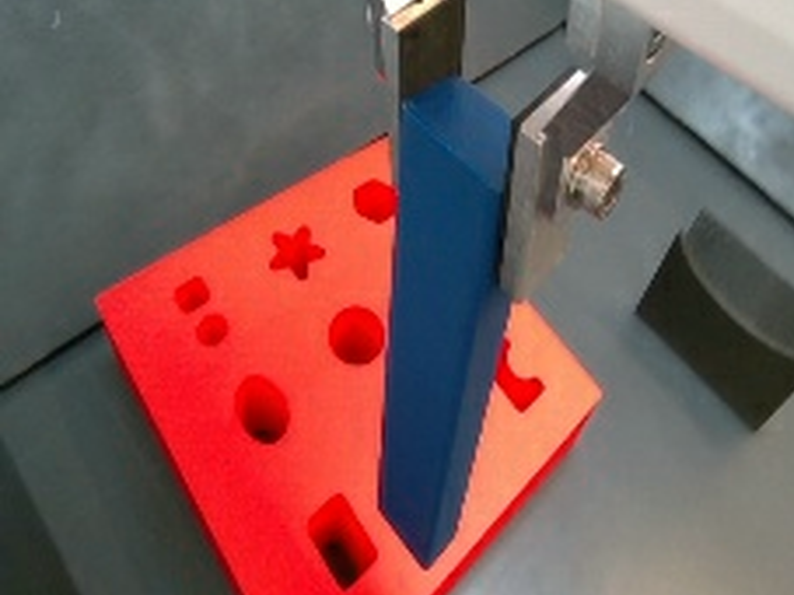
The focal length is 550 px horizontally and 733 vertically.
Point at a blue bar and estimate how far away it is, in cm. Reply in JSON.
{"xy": [449, 306], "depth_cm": 14.9}
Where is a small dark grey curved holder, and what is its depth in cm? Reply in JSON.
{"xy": [715, 302], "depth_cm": 41.9}
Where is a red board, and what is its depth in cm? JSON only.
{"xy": [253, 348], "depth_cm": 33.3}
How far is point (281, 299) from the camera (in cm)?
35.3
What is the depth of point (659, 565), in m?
0.369
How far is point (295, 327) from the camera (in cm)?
34.5
